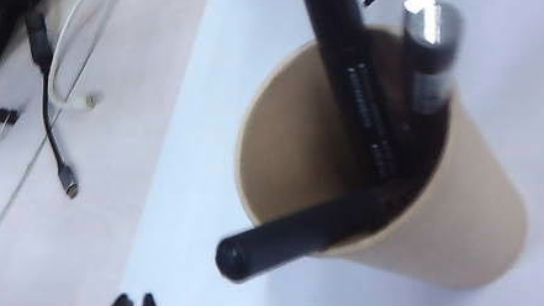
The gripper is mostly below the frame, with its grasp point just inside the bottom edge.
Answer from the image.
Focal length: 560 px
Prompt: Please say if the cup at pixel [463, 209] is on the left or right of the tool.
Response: Right, as far as I can tell.

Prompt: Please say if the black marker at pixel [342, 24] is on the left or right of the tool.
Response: Right, as far as I can tell.

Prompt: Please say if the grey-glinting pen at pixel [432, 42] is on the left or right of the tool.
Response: Right, as far as I can tell.

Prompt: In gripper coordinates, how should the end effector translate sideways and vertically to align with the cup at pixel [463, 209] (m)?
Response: Move the gripper 0.08 metres right and 0.03 metres down.

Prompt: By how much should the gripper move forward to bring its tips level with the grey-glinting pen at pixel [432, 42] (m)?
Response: Approximately 0.05 metres.

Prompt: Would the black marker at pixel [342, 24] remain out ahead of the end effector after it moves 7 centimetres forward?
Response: yes

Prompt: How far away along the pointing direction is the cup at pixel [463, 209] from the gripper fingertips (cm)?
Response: 6 centimetres ahead.

